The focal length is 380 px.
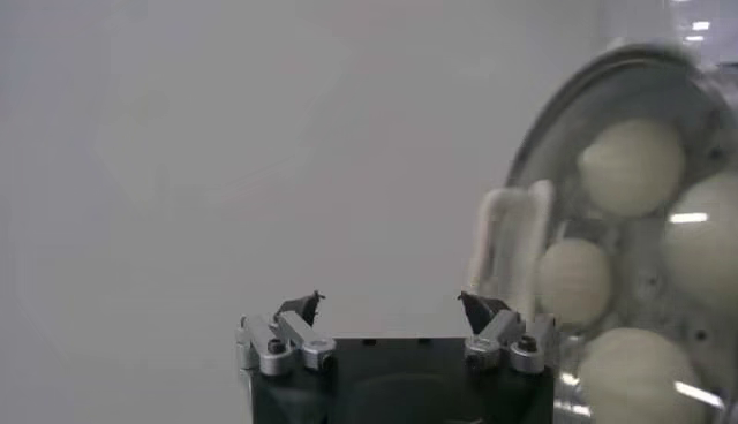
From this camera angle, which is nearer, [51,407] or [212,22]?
[51,407]

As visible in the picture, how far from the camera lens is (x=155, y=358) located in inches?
19.83

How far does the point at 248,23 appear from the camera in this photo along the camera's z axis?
59.0 centimetres

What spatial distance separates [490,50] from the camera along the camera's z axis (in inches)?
25.48

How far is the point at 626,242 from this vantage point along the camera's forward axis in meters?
0.299

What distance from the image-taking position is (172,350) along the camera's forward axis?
50.8cm

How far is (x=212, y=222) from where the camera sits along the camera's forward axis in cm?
53.8

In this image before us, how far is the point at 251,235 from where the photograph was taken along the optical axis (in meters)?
0.545

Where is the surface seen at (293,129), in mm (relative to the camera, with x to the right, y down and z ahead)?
(-118, -127, 576)

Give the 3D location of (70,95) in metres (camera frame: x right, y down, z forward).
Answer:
(-0.428, -0.169, 0.535)

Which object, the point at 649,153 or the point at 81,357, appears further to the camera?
the point at 81,357

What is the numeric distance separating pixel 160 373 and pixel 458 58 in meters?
0.655

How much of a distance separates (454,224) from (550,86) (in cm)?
29.4

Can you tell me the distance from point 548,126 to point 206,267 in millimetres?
459

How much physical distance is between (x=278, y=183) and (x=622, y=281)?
0.438 meters

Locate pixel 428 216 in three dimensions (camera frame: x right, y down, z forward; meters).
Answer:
(0.088, 0.004, 0.585)

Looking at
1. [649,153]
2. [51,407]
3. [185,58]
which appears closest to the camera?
[649,153]

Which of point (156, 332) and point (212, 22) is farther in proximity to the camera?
point (212, 22)

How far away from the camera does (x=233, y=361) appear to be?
1.702 feet

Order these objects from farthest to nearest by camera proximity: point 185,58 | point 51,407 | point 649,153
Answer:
point 185,58, point 51,407, point 649,153

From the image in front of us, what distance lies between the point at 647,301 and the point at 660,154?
0.107m

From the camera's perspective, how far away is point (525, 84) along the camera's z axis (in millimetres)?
637

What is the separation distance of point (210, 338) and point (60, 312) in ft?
0.631
